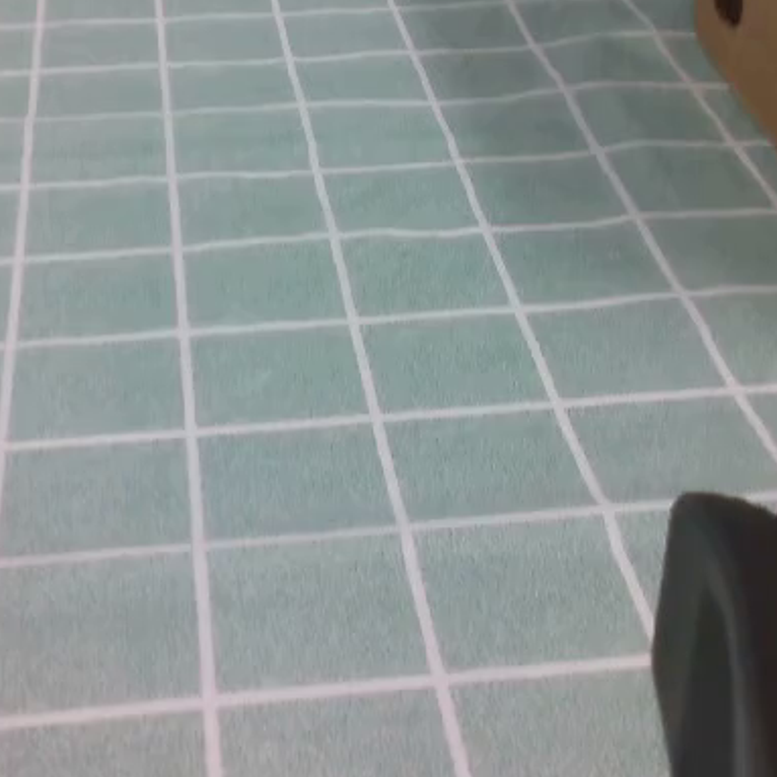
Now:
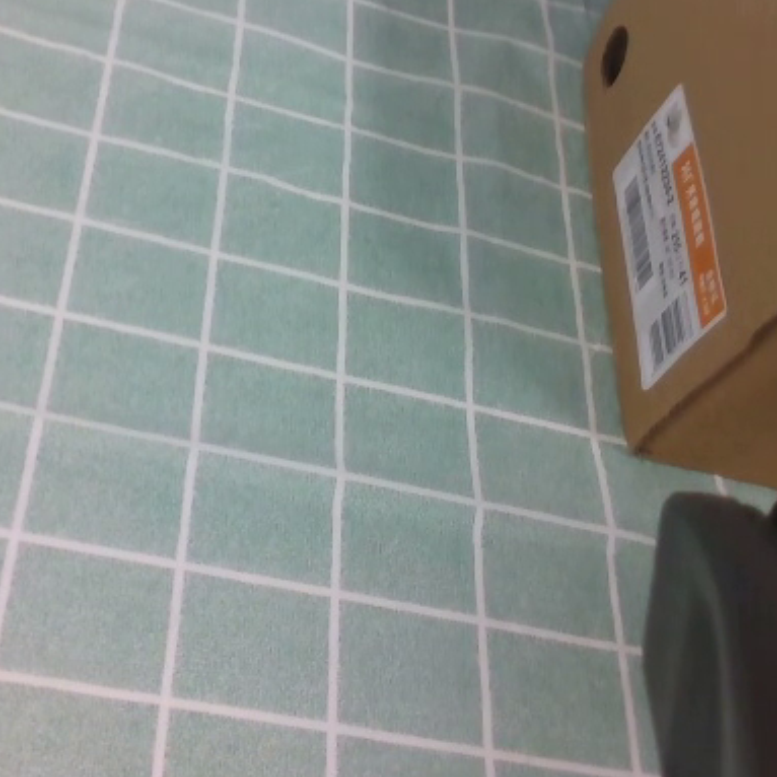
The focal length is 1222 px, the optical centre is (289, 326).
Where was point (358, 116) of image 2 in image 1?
[465, 148]
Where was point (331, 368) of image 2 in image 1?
[541, 397]
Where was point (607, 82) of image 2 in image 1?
[732, 23]
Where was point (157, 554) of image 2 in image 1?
[404, 675]
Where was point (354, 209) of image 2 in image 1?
[498, 234]
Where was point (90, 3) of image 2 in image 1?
[135, 135]
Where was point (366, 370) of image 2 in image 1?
[584, 388]
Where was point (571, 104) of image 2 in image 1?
[700, 69]
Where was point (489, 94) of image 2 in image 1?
[603, 84]
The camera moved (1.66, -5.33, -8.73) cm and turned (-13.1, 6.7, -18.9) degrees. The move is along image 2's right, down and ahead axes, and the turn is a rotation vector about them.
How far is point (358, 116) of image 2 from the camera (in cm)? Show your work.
Match in image 1: (465, 148)
Lens distortion: small
Without the rotation = (465, 148) rotated by (13.1, -6.7, 18.9) degrees = (426, -95)
Disparity in y = -95 - 116 = -211 px
Pixels from centre = -95 - 326 = -421 px
Depth = (focal length · move down - pixels from centre · move ahead) / disparity = (1222 · (-5.33) - (-421) · (-8.73)) / (-211) = (-6513.26 - 3675.33) / (-211) = -10188.59 / (-211) = 48.3 cm
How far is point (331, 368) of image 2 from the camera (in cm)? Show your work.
Match in image 1: (541, 397)
Lens distortion: small
Without the rotation = (541, 397) rotated by (13.1, -6.7, 18.9) degrees = (408, 176)
Disparity in y = 176 - 368 = -192 px
Pixels from centre = 176 - 326 = -150 px
Depth = (focal length · move down - pixels from centre · move ahead) / disparity = (1222 · (-5.33) - (-150) · (-8.73)) / (-192) = (-6513.26 - 1309.5) / (-192) = -7822.76 / (-192) = 40.7 cm
